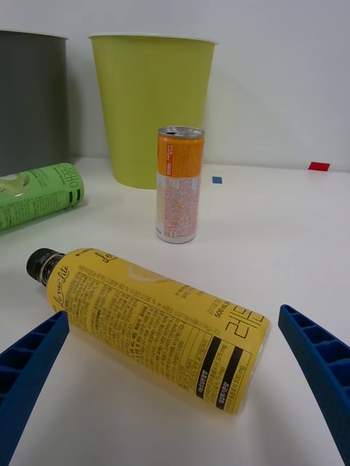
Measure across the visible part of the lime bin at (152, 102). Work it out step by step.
Physical span ≈ 22.5 cm
Edges: (152, 36), (152, 188)
Apparent span = 188 - 36 = 152 px
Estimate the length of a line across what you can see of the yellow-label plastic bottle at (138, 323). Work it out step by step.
Physical span ≈ 5.9 cm
Edges: (126, 355), (159, 274)
Apparent span = √((159 - 126)² + (355 - 274)²) = 87 px
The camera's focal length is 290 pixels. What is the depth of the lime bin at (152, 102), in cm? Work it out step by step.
Distance from the camera = focal length × physical span / apparent span = 290 × 22.5 / 152 = 42.9 cm
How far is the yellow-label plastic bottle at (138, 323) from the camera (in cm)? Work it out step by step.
Distance from the camera = focal length × physical span / apparent span = 290 × 5.9 / 87 = 19.7 cm
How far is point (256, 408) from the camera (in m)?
0.193
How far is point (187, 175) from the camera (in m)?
0.313
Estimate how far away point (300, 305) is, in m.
0.279
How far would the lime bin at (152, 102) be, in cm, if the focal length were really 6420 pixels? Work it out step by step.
Distance from the camera = focal length × physical span / apparent span = 6420 × 22.5 / 152 = 950.3 cm
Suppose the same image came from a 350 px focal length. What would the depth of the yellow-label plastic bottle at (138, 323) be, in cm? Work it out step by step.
Distance from the camera = focal length × physical span / apparent span = 350 × 5.9 / 87 = 23.7 cm
